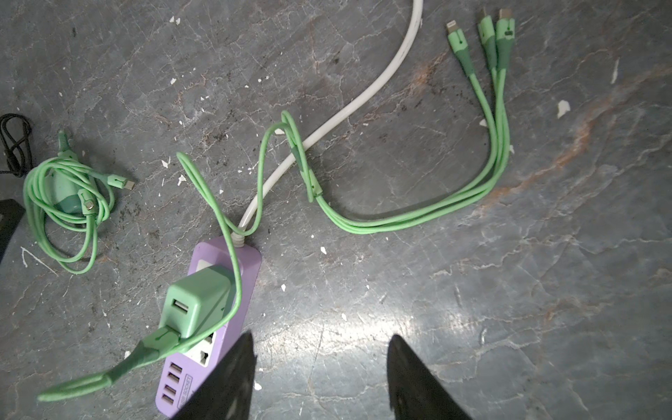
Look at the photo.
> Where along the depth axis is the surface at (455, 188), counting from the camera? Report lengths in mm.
Approximately 178 millimetres
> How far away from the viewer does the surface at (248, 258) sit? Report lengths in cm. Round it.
Approximately 20 centimetres
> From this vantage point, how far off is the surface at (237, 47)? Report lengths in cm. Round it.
Approximately 21 centimetres
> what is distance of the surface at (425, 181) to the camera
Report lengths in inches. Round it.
Approximately 7 inches
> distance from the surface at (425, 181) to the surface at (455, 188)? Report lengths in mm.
Approximately 22 millimetres
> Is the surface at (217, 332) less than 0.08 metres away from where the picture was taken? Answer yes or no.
No
